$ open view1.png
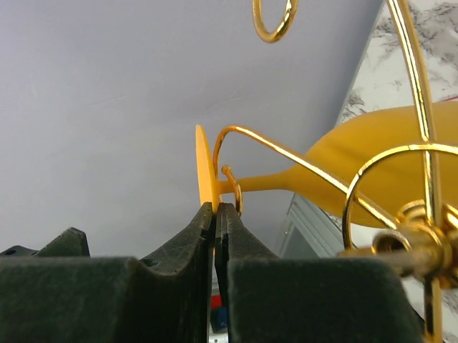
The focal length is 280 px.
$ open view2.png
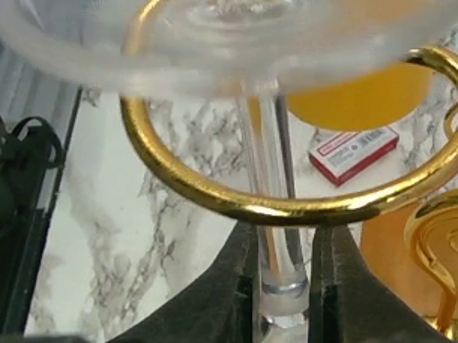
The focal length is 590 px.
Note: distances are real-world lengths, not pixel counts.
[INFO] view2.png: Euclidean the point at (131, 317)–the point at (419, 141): 27 cm.
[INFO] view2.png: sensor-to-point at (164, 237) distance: 48 cm.
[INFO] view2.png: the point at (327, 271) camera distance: 11 cm.
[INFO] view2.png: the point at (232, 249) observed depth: 12 cm.
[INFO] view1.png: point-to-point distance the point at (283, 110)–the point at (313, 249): 31 cm.
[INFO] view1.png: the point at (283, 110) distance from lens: 53 cm.
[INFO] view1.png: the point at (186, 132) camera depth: 50 cm.
